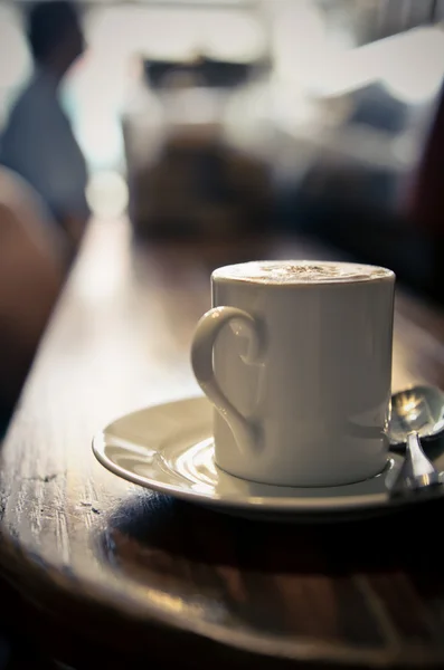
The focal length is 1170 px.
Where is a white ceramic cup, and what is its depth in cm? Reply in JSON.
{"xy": [299, 371], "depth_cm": 46.4}
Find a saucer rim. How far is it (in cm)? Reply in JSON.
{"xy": [246, 500], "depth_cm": 42.4}
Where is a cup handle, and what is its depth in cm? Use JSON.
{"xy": [208, 372], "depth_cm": 47.2}
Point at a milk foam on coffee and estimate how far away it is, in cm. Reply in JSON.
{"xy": [301, 271], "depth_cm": 49.8}
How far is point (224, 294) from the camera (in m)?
0.48
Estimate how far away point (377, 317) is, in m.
0.47
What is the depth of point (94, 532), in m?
0.44
